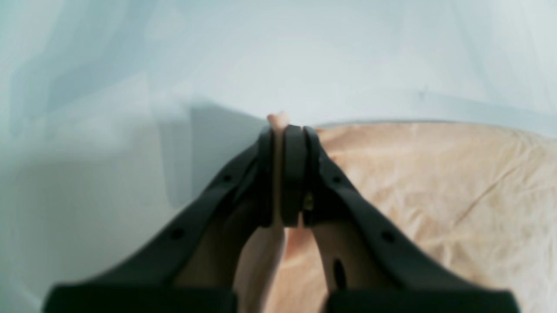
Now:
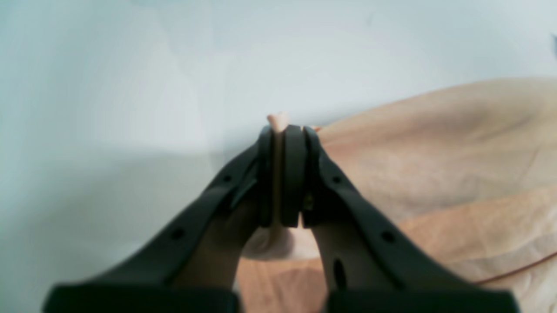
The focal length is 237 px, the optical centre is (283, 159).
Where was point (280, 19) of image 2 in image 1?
[320, 34]
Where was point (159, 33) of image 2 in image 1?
out of view
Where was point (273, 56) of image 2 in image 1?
[299, 91]
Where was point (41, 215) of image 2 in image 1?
out of view
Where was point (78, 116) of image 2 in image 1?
out of view
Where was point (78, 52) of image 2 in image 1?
out of view
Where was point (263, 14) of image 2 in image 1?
[298, 15]
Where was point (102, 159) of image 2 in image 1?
out of view
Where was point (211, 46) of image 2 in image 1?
[199, 39]
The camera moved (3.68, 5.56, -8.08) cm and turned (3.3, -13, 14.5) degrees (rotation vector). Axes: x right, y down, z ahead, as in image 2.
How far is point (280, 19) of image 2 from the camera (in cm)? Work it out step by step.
In image 1: (320, 34)
Lens distortion: small
With the camera's turn undone = (320, 34) rotated by (-3.3, 13, -14.5) degrees = (343, 33)
Disparity in x = 343 - 280 = 63 px
Pixels from centre = 343 - 283 = 60 px
Depth = (focal length × move right - pixels from centre × move ahead) / disparity = (237 × 3.68 - 60 × (-8.08)) / 63 = (872.16 - (-484.8)) / 63 = 1356.96 / 63 = 21.5 cm
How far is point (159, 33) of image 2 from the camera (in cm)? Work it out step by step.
In image 1: out of view, so can't triangulate
Estimated depth ≈ 21.0 cm
